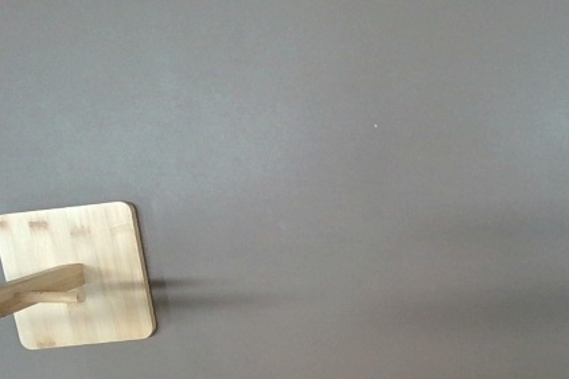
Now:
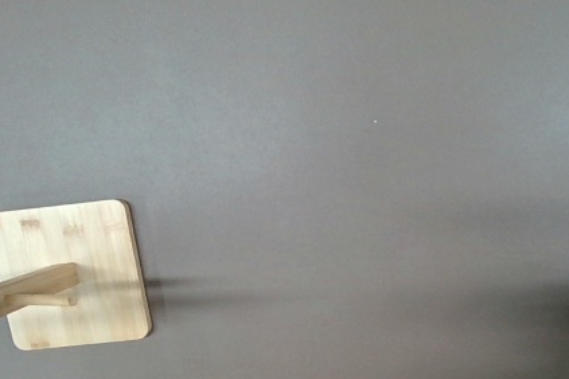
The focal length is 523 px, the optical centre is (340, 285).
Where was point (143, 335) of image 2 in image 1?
[147, 334]
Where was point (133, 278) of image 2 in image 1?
[138, 279]
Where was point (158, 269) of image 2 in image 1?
[162, 270]
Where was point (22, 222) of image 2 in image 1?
[30, 223]
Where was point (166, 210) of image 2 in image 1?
[171, 212]
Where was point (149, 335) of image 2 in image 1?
[154, 335]
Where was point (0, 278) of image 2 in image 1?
[8, 278]
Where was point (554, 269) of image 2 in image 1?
[551, 270]
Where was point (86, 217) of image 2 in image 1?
[93, 218]
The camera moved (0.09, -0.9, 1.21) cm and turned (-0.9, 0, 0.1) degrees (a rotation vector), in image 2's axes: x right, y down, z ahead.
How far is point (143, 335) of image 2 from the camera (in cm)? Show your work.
Match in image 1: (147, 334)
Lens distortion: small
Corrected for the turn = (147, 334) rotated by (0.9, 0, -0.1) degrees = (147, 326)
Shift in y = 326 − 335 = -9 px, too small to triangulate
Depth by eye ≈ 60.0 cm
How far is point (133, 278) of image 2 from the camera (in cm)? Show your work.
Match in image 1: (138, 279)
Lens distortion: small
Corrected for the turn = (138, 279) rotated by (0.9, 0, -0.1) degrees = (138, 271)
Shift in y = 271 − 278 = -7 px, too small to triangulate
Depth by eye ≈ 58.5 cm
